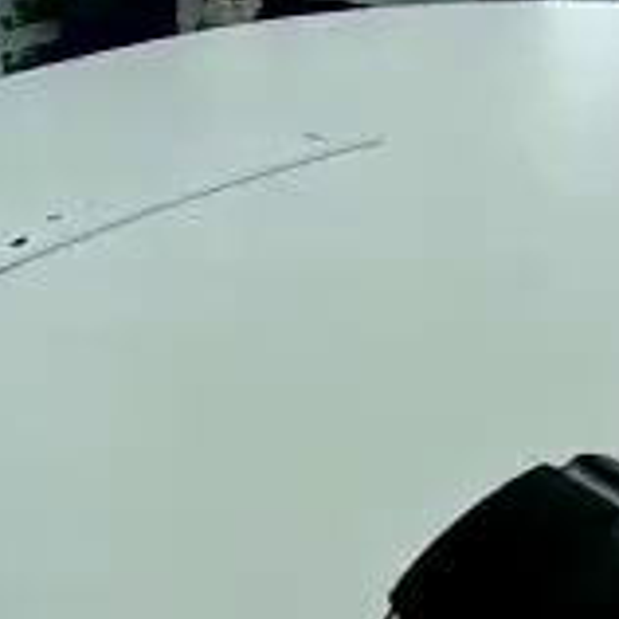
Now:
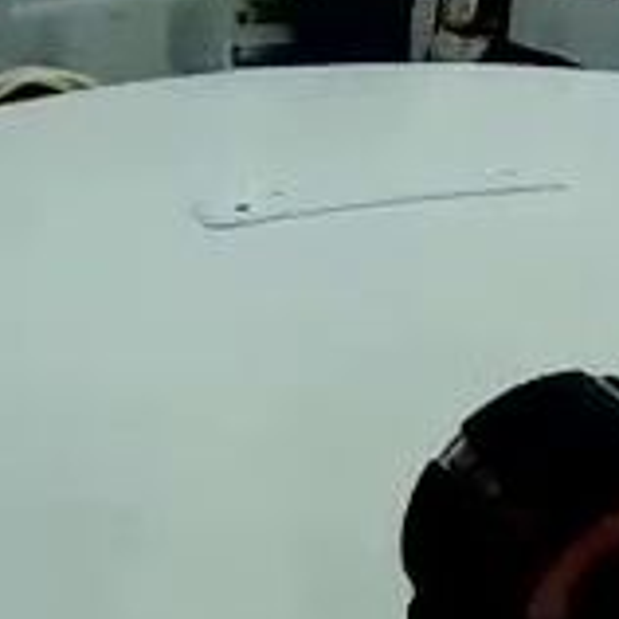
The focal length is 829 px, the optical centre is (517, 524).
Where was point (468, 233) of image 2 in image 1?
[283, 219]
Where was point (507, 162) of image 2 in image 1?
[309, 124]
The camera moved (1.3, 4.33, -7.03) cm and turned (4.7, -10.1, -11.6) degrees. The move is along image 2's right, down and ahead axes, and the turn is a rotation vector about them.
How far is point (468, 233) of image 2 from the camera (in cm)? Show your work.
Same point in image 1: (283, 219)
Lens distortion: too large to triangulate
Depth by eye ≈ 51.5 cm
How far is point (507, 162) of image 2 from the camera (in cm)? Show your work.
Same point in image 1: (309, 124)
Lens distortion: too large to triangulate
Depth by eye ≈ 67.4 cm
